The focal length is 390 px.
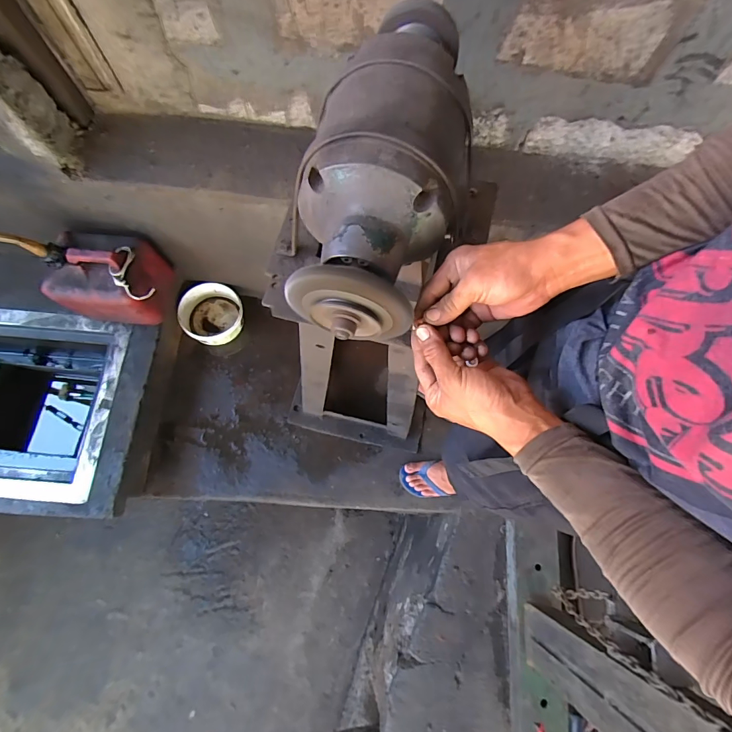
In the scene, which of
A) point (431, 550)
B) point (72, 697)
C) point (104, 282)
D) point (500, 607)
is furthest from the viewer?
point (72, 697)

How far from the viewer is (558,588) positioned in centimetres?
97.5

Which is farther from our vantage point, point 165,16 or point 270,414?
point 270,414

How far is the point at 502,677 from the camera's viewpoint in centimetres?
110.3

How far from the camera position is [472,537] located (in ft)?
3.88

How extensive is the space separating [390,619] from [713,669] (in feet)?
4.62

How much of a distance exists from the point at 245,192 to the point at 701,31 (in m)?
0.92

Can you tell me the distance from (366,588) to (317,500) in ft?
3.17

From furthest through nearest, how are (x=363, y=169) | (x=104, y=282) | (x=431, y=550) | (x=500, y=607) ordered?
(x=431, y=550)
(x=500, y=607)
(x=104, y=282)
(x=363, y=169)

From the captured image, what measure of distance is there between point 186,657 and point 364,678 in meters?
0.81

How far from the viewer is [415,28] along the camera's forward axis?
46.1 centimetres

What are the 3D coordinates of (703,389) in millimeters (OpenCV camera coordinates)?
(212, 15, 244)

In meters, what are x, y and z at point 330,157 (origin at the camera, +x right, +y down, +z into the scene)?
(-0.032, -0.192, 0.357)

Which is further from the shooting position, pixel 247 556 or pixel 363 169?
pixel 247 556

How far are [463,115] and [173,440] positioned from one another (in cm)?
123.6

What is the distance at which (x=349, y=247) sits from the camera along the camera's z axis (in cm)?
36.1

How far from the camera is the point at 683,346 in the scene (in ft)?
0.89

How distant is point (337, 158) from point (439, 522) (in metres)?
1.29

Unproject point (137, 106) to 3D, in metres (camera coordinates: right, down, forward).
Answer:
(-0.532, -0.606, 0.907)

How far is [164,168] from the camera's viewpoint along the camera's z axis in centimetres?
90.8

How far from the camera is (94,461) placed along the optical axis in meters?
1.10

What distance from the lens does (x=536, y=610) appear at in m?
1.05

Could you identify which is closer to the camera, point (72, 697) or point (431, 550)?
point (431, 550)
